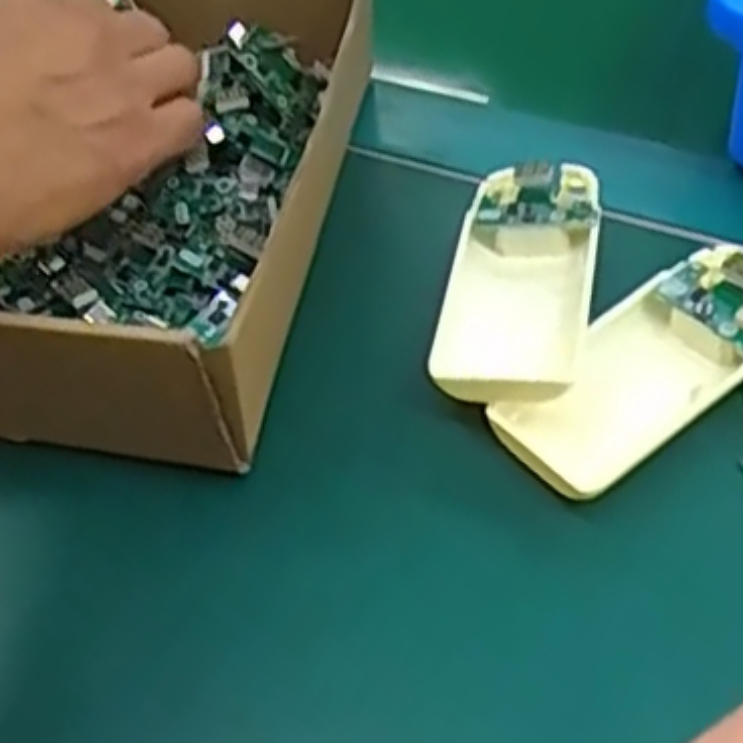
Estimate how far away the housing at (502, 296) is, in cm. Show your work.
Endpoints: (544, 163), (484, 403)
Actual span ~ 8.1 cm
Span in the image = sqrt((544 - 484)**2 + (403 - 163)**2) = 247 px
Focal length ~ 1150 px
Distance from the camera = focal length * actual span / span in the image = 1150 * 8.1 / 247 = 37.7 cm
